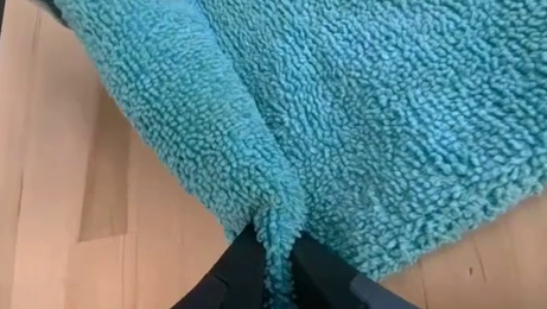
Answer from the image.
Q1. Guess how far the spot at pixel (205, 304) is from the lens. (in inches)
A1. 2.4 inches

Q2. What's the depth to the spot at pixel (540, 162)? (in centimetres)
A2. 9.9 centimetres

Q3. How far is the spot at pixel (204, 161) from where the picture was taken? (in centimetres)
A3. 11.7 centimetres

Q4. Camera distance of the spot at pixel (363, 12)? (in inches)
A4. 5.2 inches

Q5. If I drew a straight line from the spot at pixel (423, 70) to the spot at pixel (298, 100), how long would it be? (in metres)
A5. 0.038 metres

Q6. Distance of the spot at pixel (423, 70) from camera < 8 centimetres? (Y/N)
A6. N

